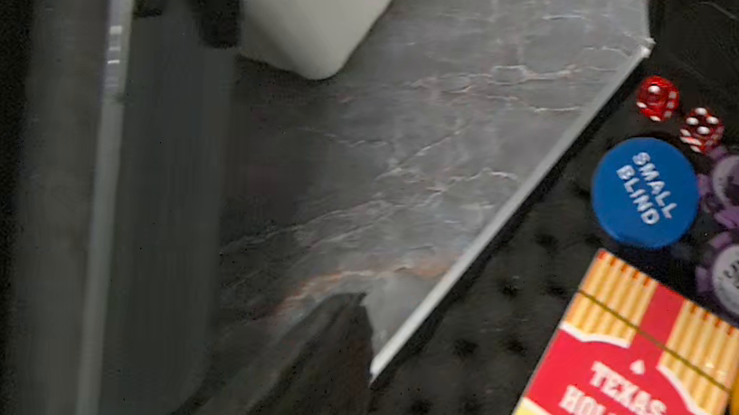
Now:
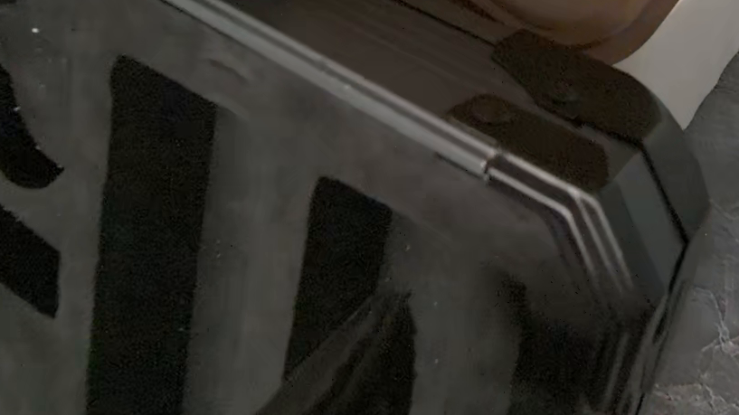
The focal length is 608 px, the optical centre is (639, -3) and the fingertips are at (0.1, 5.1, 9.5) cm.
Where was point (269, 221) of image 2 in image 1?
out of view
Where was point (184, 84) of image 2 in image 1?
out of view
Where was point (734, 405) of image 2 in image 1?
[399, 205]
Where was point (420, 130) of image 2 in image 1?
out of view
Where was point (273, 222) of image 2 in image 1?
out of view
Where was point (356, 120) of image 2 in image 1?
out of view
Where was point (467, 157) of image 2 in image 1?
out of view
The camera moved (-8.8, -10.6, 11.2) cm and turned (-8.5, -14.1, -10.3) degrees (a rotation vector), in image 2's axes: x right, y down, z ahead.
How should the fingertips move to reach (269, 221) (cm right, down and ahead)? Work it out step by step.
Match in image 1: out of view, so can't triangulate
Depth ~ 11.0 cm
Right of the camera ~ -6.7 cm
Down from the camera ~ 3.8 cm
From the fingertips = (right, down, depth) - fingertips = (-6.7, 3.8, 11.0) - (0.1, 5.1, 9.5) = (-6.8, -1.3, 1.5) cm
Between the fingers? no
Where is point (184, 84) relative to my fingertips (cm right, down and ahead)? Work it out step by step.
Match in image 1: out of view, so can't triangulate
Depth ~ 10.9 cm
Right of the camera = (x - centre x) * depth / focal length = (184 - 639) * 10.9 / 608 = -8.2 cm
Down from the camera = (y - centre y) * depth / focal length = (84 - (-3)) * 10.9 / 608 = 1.6 cm
From the fingertips = (right, down, depth) - fingertips = (-8.2, 1.6, 10.9) - (0.1, 5.1, 9.5) = (-8.3, -3.5, 1.4) cm
Between the fingers? no
